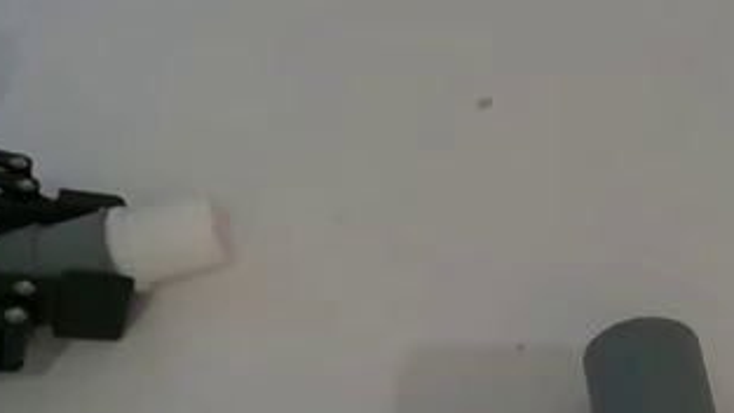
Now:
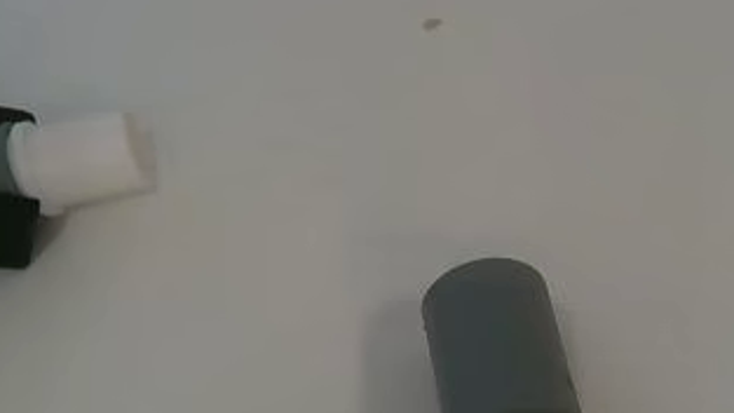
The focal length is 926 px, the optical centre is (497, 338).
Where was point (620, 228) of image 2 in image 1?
[663, 291]
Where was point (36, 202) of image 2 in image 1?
[130, 280]
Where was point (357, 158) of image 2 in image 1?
[417, 230]
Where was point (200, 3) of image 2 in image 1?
[267, 89]
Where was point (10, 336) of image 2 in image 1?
[105, 402]
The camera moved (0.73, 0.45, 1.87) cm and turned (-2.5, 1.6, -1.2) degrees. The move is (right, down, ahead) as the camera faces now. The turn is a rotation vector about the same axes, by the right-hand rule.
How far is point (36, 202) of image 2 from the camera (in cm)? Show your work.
In image 1: (130, 280)
Lens distortion: small
Corrected for the turn = (130, 280) rotated by (2.5, -1.6, 1.2) degrees = (100, 230)
Parallax in x = 100 - 36 = 64 px
Pixels from centre = 100 - 497 = -397 px
Depth = (focal length * move right - pixels from centre * move ahead) / parallax = (926 * 0.73 - (-397) * 1.87) / 64 = (675.98 - (-742.39)) / 64 = 1418.37 / 64 = 22.2 cm
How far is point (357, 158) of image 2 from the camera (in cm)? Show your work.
In image 1: (417, 230)
Lens distortion: small
Corrected for the turn = (417, 230) rotated by (2.5, -1.6, 1.2) degrees = (393, 187)
Parallax in x = 393 - 357 = 36 px
Pixels from centre = 393 - 497 = -104 px
Depth = (focal length * move right - pixels from centre * move ahead) / parallax = (926 * 0.73 - (-104) * 1.87) / 36 = (675.98 - (-194.48)) / 36 = 870.46 / 36 = 24.2 cm
